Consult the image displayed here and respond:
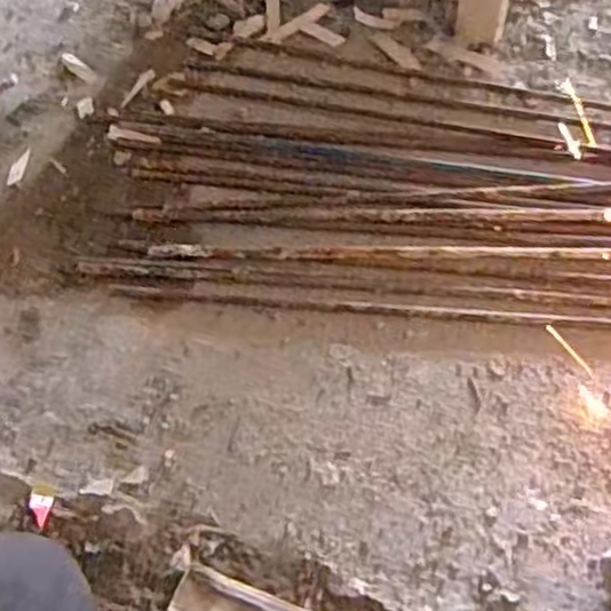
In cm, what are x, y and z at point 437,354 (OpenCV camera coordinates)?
(12.6, 4.3, 76.9)

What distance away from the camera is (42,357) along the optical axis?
806 mm

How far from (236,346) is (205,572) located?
0.695ft

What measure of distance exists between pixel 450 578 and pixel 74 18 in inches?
34.56

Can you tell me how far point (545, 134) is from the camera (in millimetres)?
895

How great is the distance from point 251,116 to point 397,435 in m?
0.436

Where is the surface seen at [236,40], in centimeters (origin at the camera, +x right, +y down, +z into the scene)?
(-9.3, -35.7, 103.5)

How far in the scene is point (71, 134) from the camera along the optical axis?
3.181ft

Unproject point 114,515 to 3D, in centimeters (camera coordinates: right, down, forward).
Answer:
(-16.5, 17.8, 70.9)

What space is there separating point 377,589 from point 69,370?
0.357 metres

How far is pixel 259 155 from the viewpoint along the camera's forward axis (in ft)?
2.978

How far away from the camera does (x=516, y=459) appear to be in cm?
71.3

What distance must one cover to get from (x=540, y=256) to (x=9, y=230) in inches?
22.77

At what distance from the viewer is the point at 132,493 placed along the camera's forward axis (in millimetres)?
719

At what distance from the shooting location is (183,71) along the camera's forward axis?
40.13 inches

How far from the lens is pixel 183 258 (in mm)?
843

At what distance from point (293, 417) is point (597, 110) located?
0.513 meters

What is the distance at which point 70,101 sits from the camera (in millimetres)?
1005
